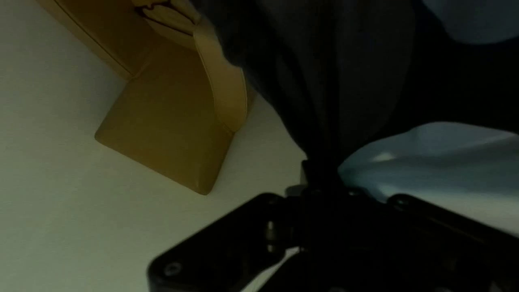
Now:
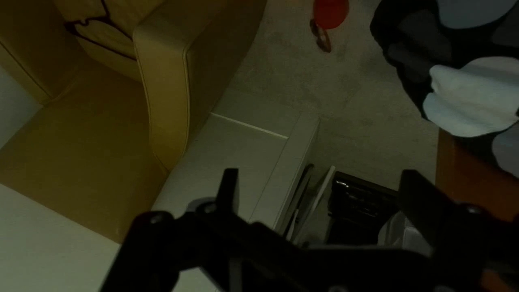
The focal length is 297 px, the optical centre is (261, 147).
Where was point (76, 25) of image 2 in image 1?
[143, 9]
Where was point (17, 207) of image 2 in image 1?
[121, 165]
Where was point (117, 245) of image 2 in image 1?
[198, 195]
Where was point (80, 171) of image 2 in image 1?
[162, 136]
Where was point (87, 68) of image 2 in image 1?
[157, 45]
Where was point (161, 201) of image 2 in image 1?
[228, 162]
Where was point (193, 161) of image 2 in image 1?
[254, 121]
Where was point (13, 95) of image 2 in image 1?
[104, 75]
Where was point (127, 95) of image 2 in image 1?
[192, 67]
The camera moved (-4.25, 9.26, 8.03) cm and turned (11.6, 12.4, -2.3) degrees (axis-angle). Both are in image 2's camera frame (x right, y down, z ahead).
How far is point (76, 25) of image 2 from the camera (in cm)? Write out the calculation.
Match in image 1: (143, 9)
Lens distortion: small
With the camera's turn undone = (143, 9) rotated by (-11.6, -12.4, 2.3) degrees = (78, 60)
Parallax in y = 60 - 25 = 35 px
Pixels from centre = 60 - 147 = -87 px
Depth = (focal length · move down - pixels from centre · move ahead) / parallax = (297 · 9.26 - (-87) · 8.03) / 35 = (2750.22 - (-698.61)) / 35 = 3448.83 / 35 = 98.5 cm
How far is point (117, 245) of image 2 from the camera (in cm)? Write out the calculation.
Match in image 1: (198, 195)
Lens distortion: small
With the camera's turn undone = (198, 195) rotated by (-11.6, -12.4, 2.3) degrees = (117, 262)
Parallax in y = 262 - 245 = 17 px
Pixels from centre = 262 - 147 = 115 px
Depth = (focal length · move down - pixels from centre · move ahead) / parallax = (297 · 9.26 - 115 · 8.03) / 17 = (2750.22 - 923.45) / 17 = 1826.77 / 17 = 107.5 cm
